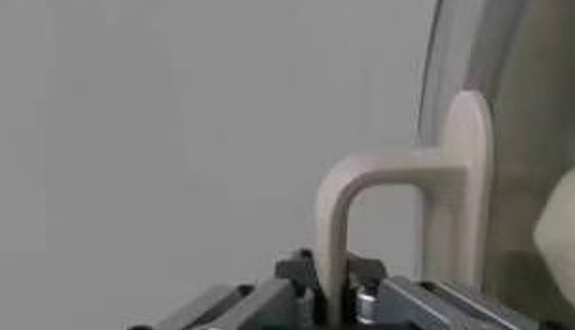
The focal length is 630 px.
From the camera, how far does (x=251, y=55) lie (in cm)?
49.1

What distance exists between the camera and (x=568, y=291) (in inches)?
10.92

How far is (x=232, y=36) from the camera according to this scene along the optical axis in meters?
0.488

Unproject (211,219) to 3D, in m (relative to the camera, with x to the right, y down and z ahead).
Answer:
(-0.062, 0.043, 0.514)

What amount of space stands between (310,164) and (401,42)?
0.122 metres

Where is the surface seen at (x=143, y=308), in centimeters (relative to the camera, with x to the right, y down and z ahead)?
(-11.9, 11.7, 52.5)

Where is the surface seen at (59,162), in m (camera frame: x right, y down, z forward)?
(-0.183, -0.003, 0.505)

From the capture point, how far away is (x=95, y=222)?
1.681ft

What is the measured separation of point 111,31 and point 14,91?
0.304ft

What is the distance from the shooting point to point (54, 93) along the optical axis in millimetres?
496

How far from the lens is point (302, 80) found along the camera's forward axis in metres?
0.496

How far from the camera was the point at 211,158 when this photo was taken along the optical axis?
19.89 inches

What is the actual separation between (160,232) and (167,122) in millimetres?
90

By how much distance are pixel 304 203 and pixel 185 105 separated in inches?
4.93

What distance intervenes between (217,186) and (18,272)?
7.04 inches

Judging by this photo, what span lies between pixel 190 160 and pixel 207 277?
9.9 cm

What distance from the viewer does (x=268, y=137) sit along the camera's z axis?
0.503 m

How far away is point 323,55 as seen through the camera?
0.493 metres
